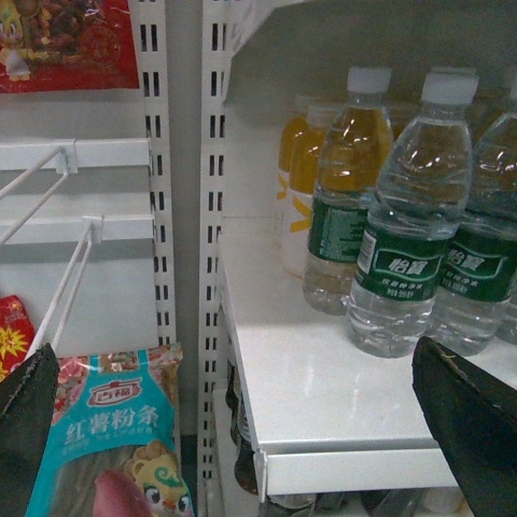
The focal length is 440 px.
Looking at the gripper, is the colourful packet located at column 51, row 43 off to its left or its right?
Left, judging by the image.
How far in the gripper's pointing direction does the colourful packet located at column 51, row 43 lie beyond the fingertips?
The colourful packet located at column 51, row 43: 39.2 cm.
